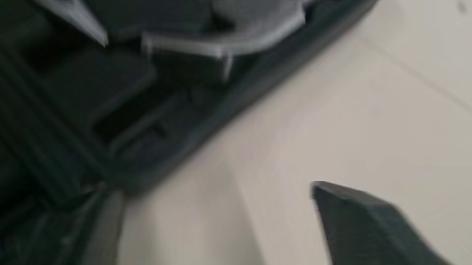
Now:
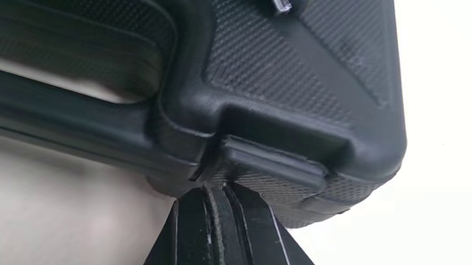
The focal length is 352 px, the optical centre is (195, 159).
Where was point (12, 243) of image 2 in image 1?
out of view
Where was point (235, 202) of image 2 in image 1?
on the gripper
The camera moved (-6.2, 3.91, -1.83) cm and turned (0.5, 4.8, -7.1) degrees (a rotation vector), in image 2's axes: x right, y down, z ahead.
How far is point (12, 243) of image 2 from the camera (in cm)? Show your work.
Match in image 1: out of view, so can't triangulate
Depth ~ 10.6 cm
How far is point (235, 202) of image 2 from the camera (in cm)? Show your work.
Match in image 1: it moves with the camera, so can't triangulate
Depth ~ 7.6 cm
